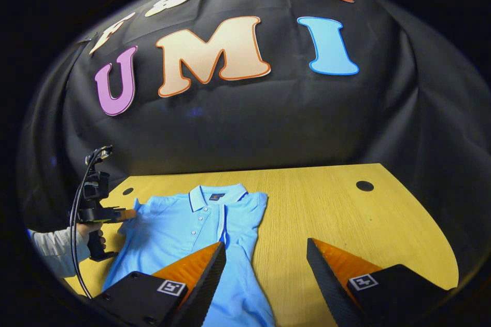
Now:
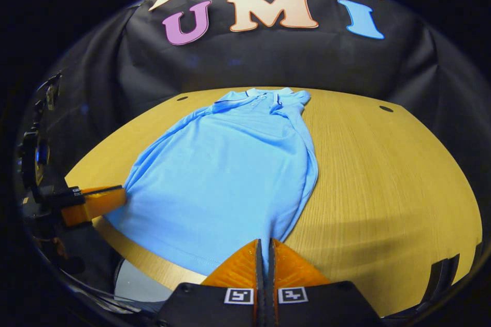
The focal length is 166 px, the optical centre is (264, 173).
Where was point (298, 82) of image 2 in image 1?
[253, 163]
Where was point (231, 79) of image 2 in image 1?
[174, 163]
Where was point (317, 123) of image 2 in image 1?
[276, 270]
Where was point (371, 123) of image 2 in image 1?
[350, 239]
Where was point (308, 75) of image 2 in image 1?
[264, 151]
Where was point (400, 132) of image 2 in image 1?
[387, 238]
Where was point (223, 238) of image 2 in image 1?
out of view
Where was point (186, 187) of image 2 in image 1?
out of view
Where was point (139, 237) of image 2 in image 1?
out of view
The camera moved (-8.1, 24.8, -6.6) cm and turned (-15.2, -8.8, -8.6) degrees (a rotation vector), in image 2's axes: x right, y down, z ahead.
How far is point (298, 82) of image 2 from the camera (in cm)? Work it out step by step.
Match in image 1: (253, 163)
Lens distortion: too large to triangulate
Estimated depth ≈ 59.7 cm
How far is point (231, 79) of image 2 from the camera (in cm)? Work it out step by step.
Match in image 1: (174, 163)
Lens distortion: too large to triangulate
Estimated depth ≈ 62.6 cm
